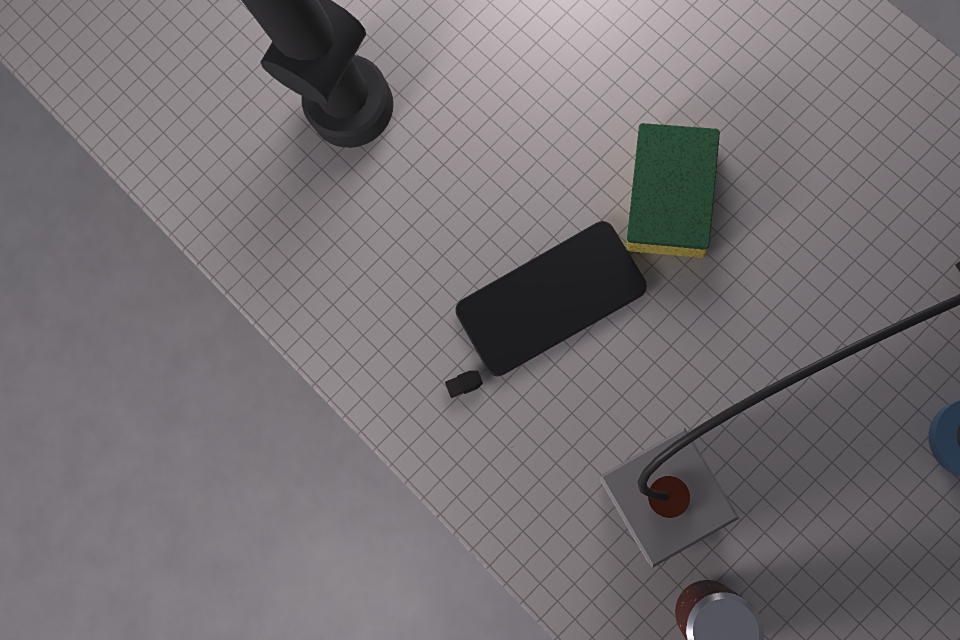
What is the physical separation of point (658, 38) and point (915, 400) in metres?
0.388

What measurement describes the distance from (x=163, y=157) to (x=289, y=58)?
0.235m

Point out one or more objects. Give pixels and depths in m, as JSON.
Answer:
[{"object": "plug", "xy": [464, 383], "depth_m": 0.887}, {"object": "phone", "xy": [550, 298], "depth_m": 0.893}]

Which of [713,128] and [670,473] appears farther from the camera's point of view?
[713,128]

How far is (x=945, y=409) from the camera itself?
82.7cm

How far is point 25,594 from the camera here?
1802 millimetres

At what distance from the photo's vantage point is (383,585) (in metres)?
1.728

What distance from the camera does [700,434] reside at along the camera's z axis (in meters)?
0.614

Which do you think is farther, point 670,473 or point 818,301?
point 818,301

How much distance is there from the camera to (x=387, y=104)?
0.926 meters

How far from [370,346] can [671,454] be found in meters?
0.363

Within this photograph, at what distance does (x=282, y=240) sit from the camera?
94.2 cm

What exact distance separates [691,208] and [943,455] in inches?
11.14

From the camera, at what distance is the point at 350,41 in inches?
32.27

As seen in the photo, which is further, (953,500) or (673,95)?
(673,95)

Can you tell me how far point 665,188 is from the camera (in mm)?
869

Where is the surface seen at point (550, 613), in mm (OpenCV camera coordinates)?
(59, 245, 854)

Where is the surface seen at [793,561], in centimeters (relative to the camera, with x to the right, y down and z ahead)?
(25.6, 19.7, 83.7)
